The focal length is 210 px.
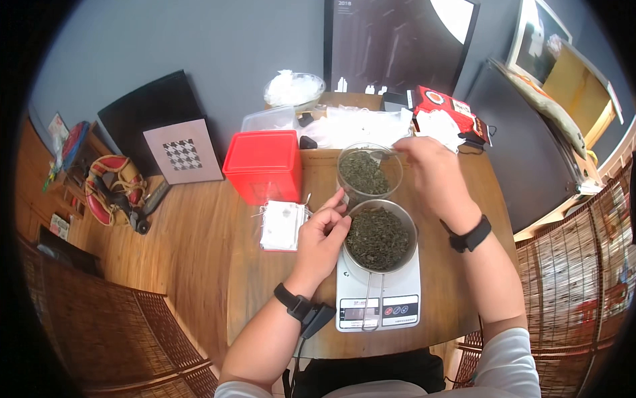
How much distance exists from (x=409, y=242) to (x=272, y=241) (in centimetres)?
24.0

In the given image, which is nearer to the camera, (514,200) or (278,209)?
(278,209)

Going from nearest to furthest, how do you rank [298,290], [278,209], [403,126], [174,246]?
[298,290], [278,209], [403,126], [174,246]

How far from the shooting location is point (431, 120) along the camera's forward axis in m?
0.428

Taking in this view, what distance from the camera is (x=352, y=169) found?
381 mm

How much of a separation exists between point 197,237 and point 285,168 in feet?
3.470

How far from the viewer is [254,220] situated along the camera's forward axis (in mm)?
404

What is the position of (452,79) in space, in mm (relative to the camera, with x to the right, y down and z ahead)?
(632, -574, 711)

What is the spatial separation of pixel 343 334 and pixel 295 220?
22.5 centimetres

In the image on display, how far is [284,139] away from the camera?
0.348 metres

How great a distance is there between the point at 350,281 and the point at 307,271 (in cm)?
9.1

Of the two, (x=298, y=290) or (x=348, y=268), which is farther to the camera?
(x=348, y=268)

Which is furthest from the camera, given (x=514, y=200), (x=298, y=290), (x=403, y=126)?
(x=514, y=200)

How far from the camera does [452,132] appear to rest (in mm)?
411

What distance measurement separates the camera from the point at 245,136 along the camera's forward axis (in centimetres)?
34.6

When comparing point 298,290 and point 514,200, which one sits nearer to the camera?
point 298,290

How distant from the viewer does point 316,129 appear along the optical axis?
45.0cm

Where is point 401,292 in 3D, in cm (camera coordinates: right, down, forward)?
(14.4, 16.4, 31.4)

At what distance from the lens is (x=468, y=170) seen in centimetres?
44.6

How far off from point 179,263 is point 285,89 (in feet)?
3.711

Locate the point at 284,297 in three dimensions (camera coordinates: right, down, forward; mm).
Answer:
(-52, 147, 282)

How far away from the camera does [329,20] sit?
1.896 feet

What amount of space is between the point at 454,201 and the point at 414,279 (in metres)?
0.178
